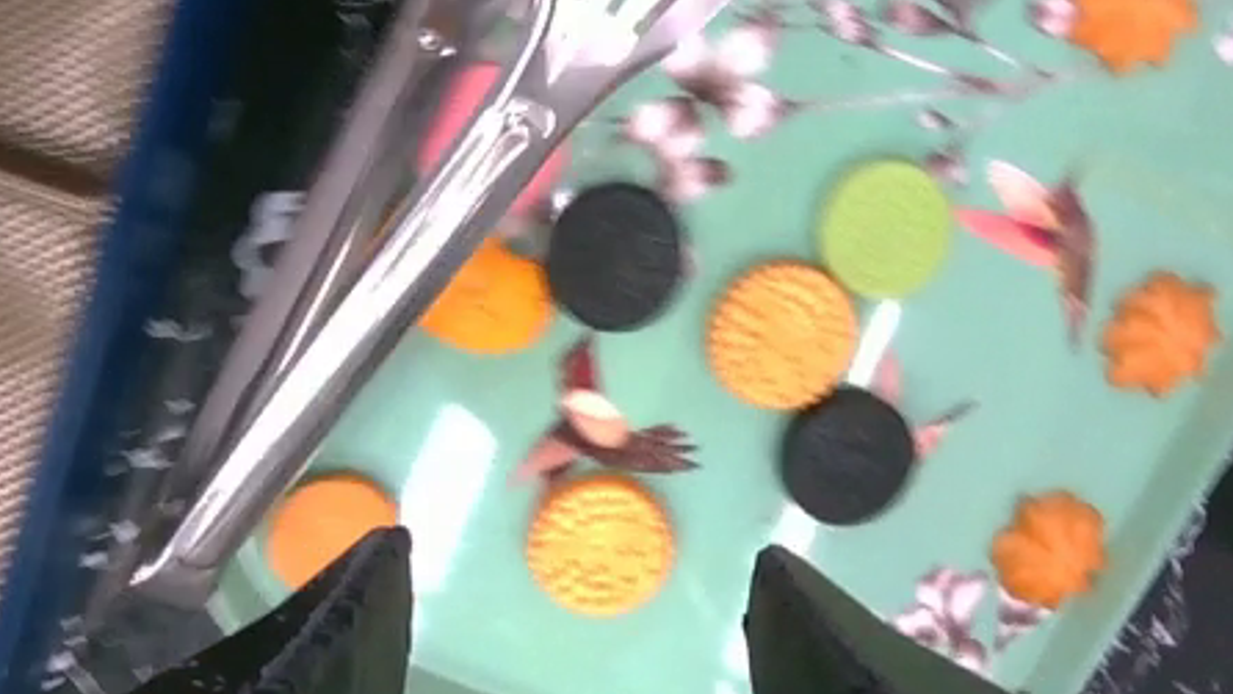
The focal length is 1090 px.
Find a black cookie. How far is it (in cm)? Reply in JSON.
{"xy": [844, 443], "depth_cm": 35.8}
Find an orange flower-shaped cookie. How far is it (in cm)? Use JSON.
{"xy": [1134, 6], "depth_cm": 34.5}
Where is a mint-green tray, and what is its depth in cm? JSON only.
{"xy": [1231, 172], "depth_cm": 36.4}
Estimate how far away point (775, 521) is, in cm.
37.6
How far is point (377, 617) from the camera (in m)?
0.128
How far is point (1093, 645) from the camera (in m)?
0.390
